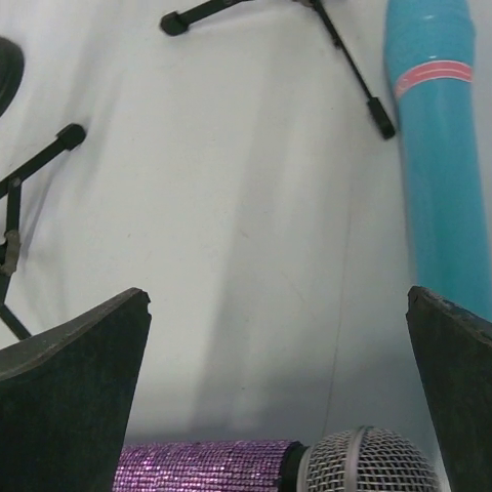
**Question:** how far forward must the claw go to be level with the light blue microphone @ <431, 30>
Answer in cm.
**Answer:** About 13.3 cm.

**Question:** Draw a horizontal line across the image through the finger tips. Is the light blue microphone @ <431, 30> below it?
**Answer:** No.

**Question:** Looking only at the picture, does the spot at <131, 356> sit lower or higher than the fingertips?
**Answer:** The spot at <131, 356> is lower in the picture.

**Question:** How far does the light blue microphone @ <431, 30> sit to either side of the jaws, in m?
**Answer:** Around 0.073 m to the right.

